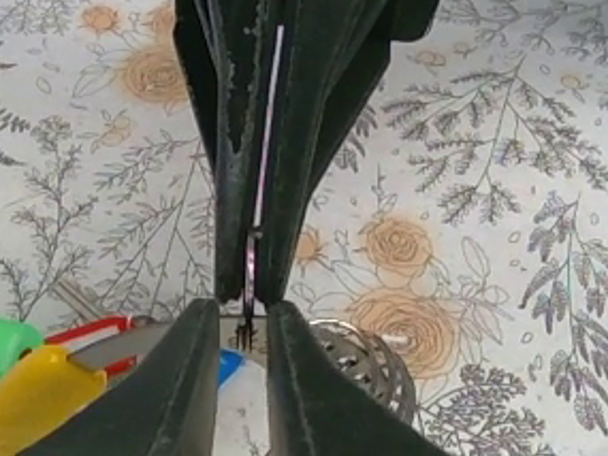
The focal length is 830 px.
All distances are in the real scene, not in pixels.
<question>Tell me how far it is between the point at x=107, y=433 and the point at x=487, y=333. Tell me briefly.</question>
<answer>Estimated: 0.240 meters.</answer>
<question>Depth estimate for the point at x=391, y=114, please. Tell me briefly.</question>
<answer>Looks like 0.381 meters.</answer>
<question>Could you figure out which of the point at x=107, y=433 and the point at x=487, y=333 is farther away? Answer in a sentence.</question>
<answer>The point at x=487, y=333 is farther.</answer>
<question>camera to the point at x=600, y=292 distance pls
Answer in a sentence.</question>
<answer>It's 0.325 meters away.</answer>
